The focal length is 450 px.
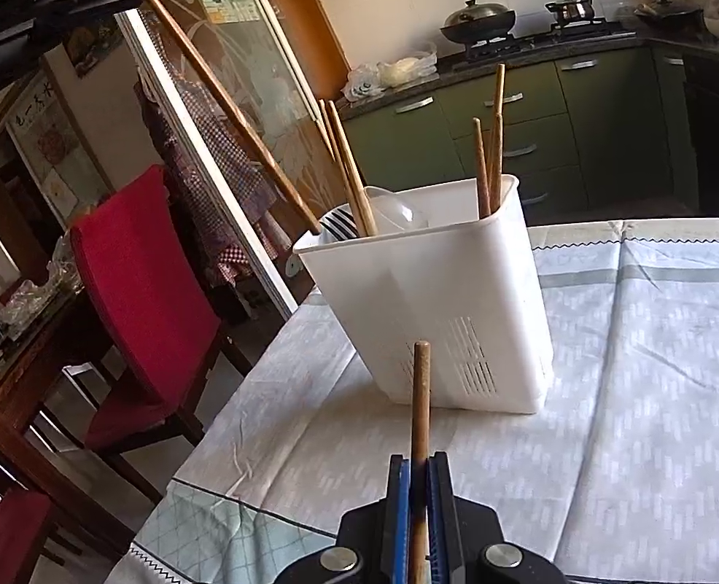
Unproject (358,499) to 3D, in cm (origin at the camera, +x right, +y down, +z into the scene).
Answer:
(-0.3, 15.1, 30.7)

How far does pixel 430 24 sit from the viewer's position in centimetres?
191.4

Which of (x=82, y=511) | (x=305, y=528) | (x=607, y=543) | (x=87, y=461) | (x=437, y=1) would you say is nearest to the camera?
(x=607, y=543)

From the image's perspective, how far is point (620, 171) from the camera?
63.38 inches

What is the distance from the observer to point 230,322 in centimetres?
248.1

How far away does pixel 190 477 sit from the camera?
41.1 cm

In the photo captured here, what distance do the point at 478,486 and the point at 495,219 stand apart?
17.5cm

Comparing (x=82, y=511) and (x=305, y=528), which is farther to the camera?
(x=82, y=511)

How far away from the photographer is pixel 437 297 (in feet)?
0.875

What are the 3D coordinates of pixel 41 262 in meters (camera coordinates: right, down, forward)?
(-2.951, -0.398, 3.415)

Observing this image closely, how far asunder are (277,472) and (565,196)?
176.3cm

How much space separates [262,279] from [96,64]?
7.877 feet

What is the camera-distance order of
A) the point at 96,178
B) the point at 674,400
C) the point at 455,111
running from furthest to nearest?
the point at 96,178
the point at 455,111
the point at 674,400

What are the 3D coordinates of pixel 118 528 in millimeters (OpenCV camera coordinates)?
(-944, 833, 1347)

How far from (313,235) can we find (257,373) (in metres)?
0.253

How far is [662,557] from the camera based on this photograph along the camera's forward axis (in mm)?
172

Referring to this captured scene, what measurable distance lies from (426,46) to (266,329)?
157.4cm

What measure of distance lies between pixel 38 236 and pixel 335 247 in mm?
4344

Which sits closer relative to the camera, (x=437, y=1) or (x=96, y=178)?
(x=437, y=1)

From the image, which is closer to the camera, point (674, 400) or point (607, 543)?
point (607, 543)

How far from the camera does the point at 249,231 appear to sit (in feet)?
3.481

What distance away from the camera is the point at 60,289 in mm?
1660

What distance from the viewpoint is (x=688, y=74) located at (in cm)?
103.8
